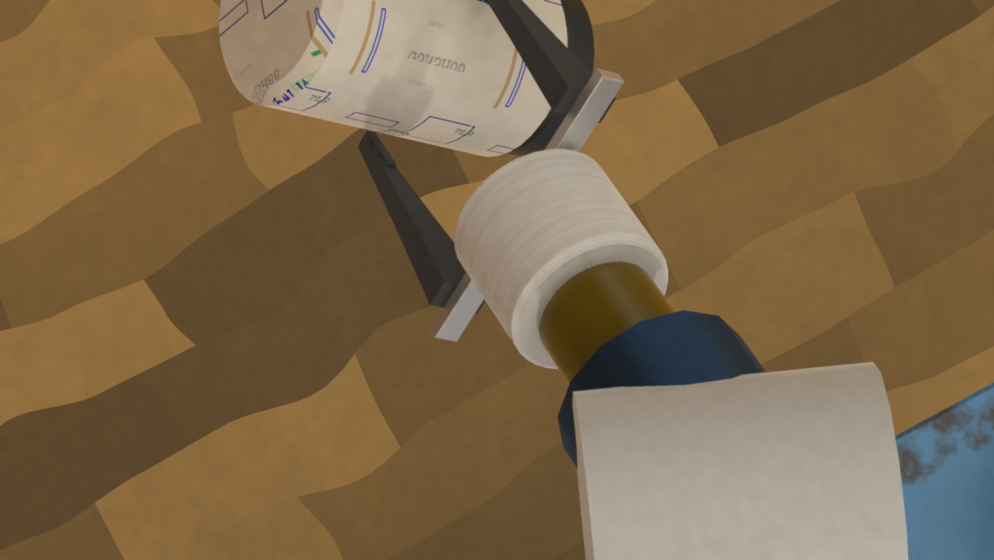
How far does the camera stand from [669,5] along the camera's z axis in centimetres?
244.4

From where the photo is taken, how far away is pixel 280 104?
1.556 metres

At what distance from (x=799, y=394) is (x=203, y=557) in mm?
1071

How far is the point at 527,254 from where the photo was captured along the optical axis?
1473 mm

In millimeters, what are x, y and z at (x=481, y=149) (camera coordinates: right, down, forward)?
(-6, -54, 1619)

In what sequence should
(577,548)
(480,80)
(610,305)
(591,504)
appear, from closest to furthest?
(591,504)
(610,305)
(480,80)
(577,548)

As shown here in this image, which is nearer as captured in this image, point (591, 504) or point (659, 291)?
point (591, 504)

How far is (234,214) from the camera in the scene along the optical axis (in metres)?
2.429

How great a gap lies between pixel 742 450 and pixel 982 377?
1.077 meters

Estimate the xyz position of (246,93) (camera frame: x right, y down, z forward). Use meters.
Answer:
(-0.100, -0.075, 1.568)

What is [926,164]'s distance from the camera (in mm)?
2435

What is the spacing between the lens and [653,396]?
1.389m

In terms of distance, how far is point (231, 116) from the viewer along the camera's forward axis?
243.6cm

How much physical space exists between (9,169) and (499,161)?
1.000 feet

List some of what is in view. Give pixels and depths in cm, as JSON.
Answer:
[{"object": "jar", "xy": [401, 67], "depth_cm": 155.7}]

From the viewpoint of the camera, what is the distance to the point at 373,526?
2410 mm

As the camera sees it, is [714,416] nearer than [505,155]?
Yes

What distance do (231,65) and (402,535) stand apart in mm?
872
